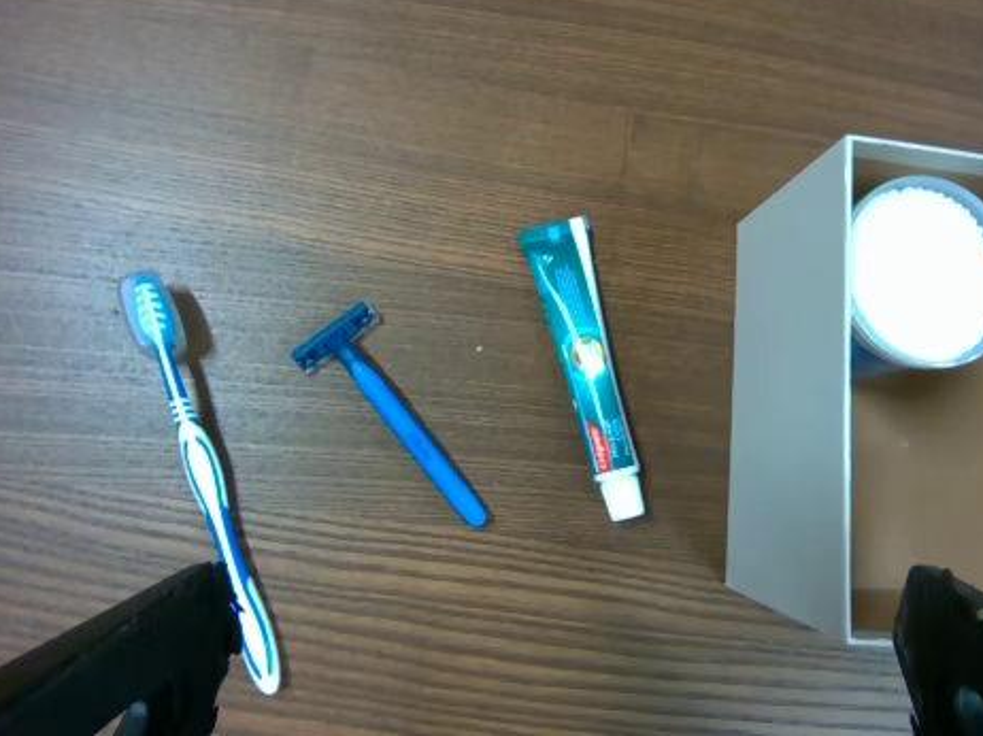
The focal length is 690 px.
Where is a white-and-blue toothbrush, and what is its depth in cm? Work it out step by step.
Location: (150, 309)
Edges: (137, 273), (279, 685)
Apparent span = √((279 − 137)² + (685 − 273)²) = 436 px
Real span ≈ 18.4 cm
Distance from the camera = focal length × real span / apparent span = 690 × 18.4 / 436 = 29.1 cm
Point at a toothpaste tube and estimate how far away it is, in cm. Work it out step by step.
Location: (556, 243)
Edges: (552, 224), (615, 520)
Apparent span = √((615 − 552)² + (520 − 224)²) = 303 px
Real span ≈ 14.2 cm
Distance from the camera = focal length × real span / apparent span = 690 × 14.2 / 303 = 32.3 cm
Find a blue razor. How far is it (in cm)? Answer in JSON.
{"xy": [335, 341], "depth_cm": 30.6}
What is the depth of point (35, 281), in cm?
30.1
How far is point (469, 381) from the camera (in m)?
0.326
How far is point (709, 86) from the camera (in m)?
0.370
